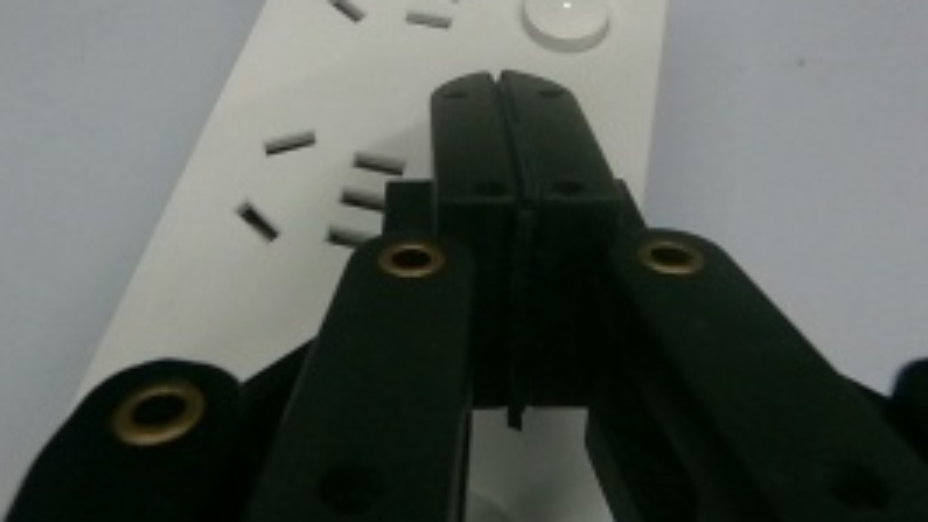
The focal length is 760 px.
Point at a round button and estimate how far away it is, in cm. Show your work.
Pixel: (565, 15)
Endpoints: (523, 14), (607, 14)
Size in pixels = 607 - 523 = 84 px
True size ≈ 1.4 cm
Depth = focal length × true size / size in pixels = 760 × 1.4 / 84 = 12.7 cm
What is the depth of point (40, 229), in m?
0.144
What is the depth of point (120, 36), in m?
0.168
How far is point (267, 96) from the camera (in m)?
0.120
